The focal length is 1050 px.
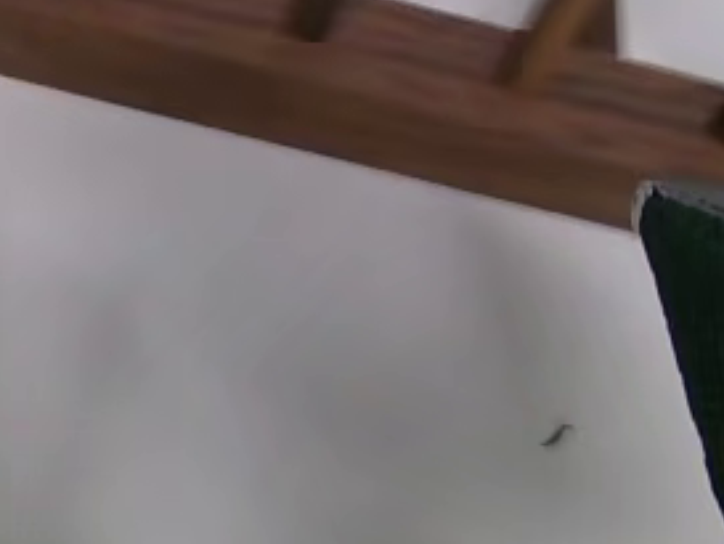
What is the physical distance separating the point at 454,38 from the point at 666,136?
0.038m

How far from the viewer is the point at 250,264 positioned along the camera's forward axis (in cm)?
16.7

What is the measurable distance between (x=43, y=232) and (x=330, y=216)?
4.7cm

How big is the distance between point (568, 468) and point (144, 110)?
0.088 meters

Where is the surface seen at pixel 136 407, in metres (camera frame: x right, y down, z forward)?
(-0.032, 0.019, 0.149)

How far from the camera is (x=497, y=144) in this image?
0.177 meters

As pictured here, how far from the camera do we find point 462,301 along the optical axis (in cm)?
17.3

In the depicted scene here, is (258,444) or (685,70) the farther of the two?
(685,70)

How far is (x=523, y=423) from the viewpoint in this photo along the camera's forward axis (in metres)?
0.162

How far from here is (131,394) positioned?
0.150 meters

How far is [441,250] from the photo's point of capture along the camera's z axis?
17.7cm

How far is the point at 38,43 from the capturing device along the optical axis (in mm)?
168

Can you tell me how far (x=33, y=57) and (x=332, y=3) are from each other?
5.1 cm

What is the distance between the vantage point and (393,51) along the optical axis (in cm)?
17.7

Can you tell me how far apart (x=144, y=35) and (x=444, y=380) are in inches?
2.83

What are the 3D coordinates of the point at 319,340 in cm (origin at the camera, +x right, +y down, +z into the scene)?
(-0.7, 1.0, 16.3)

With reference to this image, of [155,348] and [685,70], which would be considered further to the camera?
[685,70]

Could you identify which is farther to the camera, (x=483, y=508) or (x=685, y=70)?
(x=685, y=70)

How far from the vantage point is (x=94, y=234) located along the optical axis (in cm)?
16.3

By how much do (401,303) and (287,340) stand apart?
0.020 m

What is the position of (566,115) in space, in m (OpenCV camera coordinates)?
(0.033, -0.026, 0.180)
